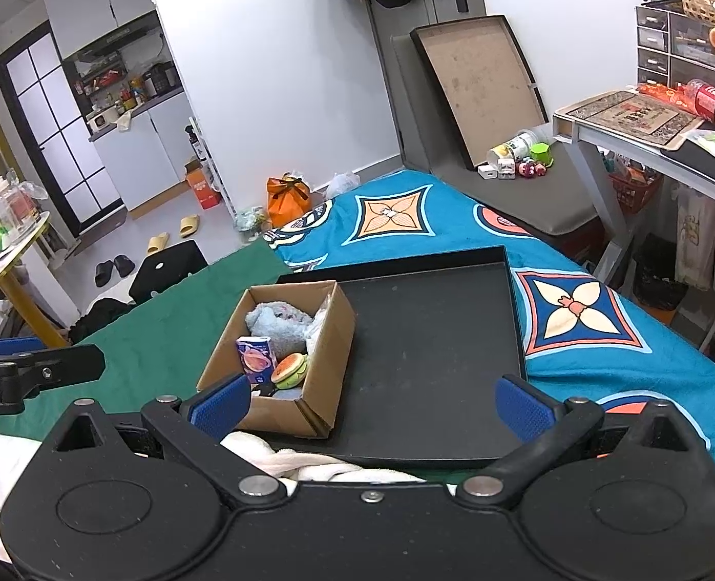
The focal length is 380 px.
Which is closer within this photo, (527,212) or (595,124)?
(595,124)

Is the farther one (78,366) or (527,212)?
(527,212)

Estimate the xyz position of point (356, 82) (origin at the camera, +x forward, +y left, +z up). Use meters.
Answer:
(1.612, 0.013, 0.974)

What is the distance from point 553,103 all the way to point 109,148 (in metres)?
2.66

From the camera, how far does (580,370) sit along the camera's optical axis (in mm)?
399

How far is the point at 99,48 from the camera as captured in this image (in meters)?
1.80

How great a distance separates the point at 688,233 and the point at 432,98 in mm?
681

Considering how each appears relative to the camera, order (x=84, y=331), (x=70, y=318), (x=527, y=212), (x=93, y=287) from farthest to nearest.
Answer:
(x=93, y=287), (x=70, y=318), (x=84, y=331), (x=527, y=212)

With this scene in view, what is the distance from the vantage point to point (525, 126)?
0.95 meters

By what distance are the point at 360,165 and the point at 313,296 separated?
1.47 metres

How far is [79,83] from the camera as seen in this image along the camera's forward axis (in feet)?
6.70

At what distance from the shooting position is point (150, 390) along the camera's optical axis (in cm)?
59.6

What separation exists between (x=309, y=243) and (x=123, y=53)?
2.79 m

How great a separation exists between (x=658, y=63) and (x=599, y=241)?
0.43m

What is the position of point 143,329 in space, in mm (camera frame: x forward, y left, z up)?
(725, 458, -85)

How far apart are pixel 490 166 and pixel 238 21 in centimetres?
122.2

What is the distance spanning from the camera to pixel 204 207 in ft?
7.09

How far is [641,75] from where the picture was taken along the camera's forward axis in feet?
1.61

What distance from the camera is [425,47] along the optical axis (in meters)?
0.79

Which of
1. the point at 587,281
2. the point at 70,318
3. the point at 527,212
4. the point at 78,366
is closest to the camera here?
the point at 78,366

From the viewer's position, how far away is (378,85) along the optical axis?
5.426 ft

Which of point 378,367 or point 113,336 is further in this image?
point 113,336

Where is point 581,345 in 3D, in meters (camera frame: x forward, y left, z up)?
(0.437, -0.292, -0.073)
